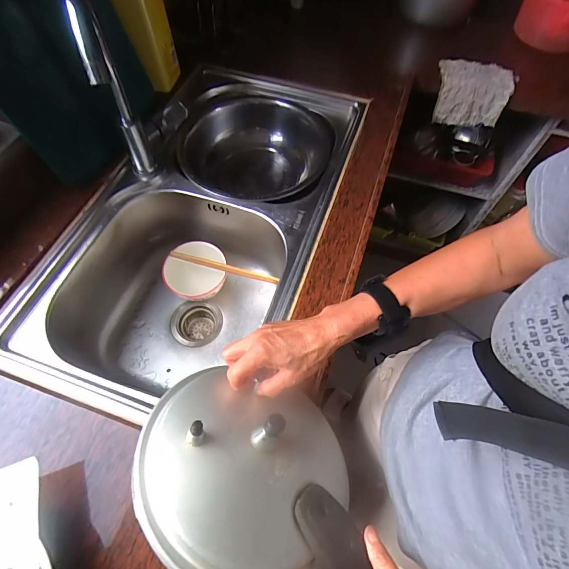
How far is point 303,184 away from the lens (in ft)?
2.242

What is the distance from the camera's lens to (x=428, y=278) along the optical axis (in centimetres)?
35.5

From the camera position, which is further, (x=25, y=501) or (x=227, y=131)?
(x=227, y=131)

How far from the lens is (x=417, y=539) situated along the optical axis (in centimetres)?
32.3

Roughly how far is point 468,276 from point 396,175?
944 millimetres

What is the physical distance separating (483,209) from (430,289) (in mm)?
1025

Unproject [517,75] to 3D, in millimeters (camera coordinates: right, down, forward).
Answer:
(556, -501, 821)

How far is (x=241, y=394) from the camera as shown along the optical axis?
1.239 ft

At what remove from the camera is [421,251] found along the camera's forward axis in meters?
1.414

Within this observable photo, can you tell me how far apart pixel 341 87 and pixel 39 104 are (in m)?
0.973

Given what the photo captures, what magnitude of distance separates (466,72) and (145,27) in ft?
2.385

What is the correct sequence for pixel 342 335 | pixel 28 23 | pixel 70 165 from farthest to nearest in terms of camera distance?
1. pixel 70 165
2. pixel 28 23
3. pixel 342 335

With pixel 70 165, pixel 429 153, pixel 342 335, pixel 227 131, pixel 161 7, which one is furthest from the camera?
pixel 429 153

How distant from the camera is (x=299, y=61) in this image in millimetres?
1070

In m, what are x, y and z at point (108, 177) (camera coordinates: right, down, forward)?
(-0.334, -0.204, 0.653)

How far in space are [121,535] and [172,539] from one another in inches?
6.84

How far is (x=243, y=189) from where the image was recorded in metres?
0.798

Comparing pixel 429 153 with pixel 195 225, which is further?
pixel 429 153

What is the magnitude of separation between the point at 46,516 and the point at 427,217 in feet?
4.664

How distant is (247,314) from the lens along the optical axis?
758mm

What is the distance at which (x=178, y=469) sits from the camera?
0.982 feet

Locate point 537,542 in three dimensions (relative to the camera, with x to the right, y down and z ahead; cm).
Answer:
(15.4, 15.7, 20.9)

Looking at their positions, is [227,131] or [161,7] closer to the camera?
[161,7]
